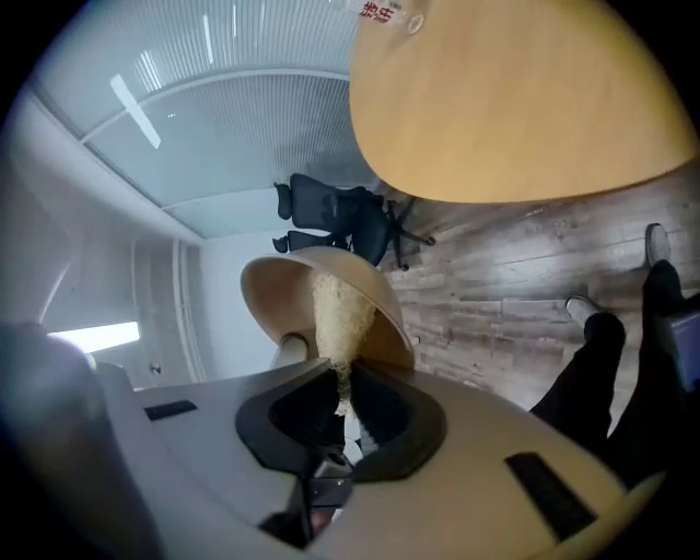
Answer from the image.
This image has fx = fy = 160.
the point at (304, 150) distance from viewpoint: 1.092 m
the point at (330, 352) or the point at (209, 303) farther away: the point at (209, 303)
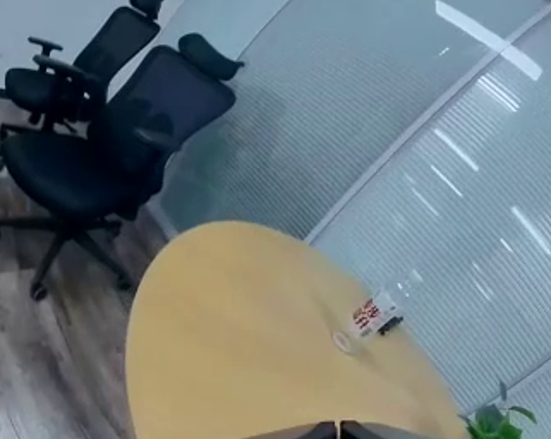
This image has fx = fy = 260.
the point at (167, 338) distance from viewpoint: 0.292 m
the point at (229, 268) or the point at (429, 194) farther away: the point at (429, 194)
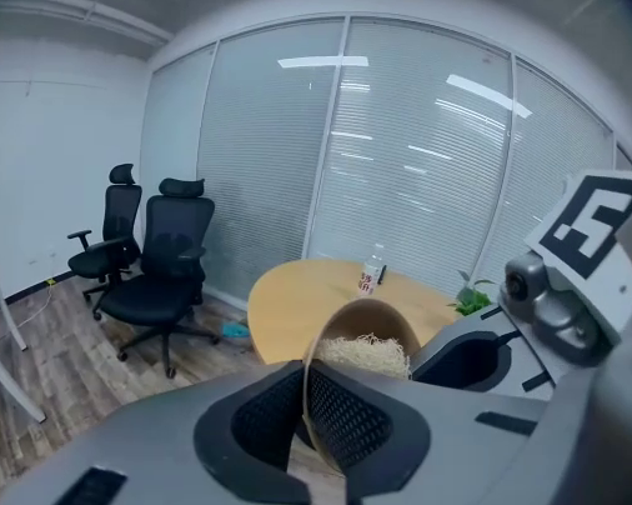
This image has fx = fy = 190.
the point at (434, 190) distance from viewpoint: 0.982 m
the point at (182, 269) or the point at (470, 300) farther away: the point at (182, 269)
